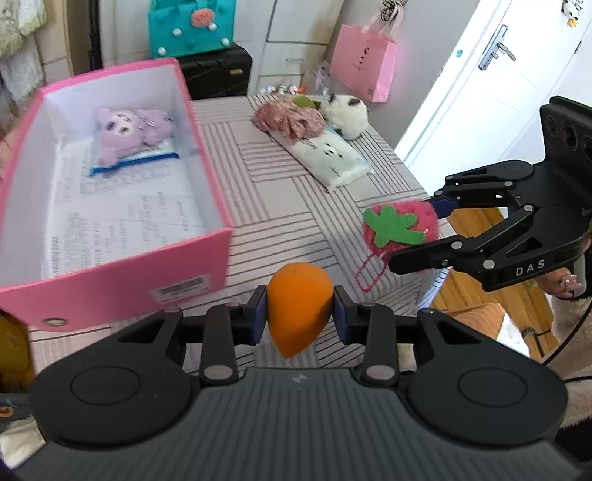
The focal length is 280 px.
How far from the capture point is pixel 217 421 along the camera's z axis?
0.04 meters

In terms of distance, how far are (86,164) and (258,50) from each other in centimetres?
104.8

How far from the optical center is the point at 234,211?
0.32m

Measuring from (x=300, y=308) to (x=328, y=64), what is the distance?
1.35 m

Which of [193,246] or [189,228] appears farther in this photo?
[189,228]

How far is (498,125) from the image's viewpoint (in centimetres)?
105.7

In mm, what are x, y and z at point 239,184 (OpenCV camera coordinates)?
(-73, -56, 340)

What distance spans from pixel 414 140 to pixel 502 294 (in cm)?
103.1

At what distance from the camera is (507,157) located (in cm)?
134.3

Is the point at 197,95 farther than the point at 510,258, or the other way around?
the point at 197,95

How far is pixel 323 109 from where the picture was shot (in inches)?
16.62

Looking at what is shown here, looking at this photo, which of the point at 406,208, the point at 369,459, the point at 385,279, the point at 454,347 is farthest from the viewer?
the point at 385,279

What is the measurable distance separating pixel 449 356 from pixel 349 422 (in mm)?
35

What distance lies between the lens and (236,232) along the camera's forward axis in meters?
0.30

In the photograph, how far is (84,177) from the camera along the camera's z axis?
0.28 metres

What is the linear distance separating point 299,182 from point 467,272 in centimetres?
26.2

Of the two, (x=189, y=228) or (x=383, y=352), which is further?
(x=189, y=228)

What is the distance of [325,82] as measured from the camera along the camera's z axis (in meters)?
1.22

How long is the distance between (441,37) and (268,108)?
29.89 inches

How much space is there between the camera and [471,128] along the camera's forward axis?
1030 mm

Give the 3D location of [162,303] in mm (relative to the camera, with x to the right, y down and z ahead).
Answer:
(-121, 67, 220)

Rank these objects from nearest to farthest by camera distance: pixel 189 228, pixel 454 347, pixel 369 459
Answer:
pixel 369 459 → pixel 454 347 → pixel 189 228

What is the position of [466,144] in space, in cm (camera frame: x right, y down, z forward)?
(81.9, -41.1, 112.6)
